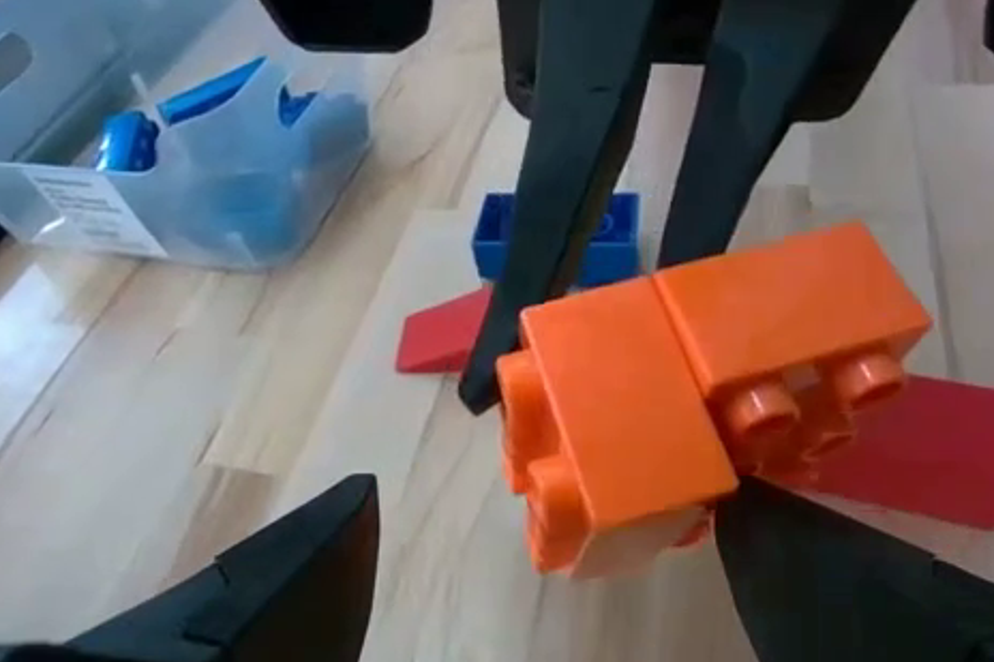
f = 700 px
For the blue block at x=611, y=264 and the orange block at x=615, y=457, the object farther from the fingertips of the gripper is the blue block.
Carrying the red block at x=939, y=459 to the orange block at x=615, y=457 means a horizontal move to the left in the frame.
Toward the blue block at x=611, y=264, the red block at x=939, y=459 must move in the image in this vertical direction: up.
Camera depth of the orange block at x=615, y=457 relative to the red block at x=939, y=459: closer.
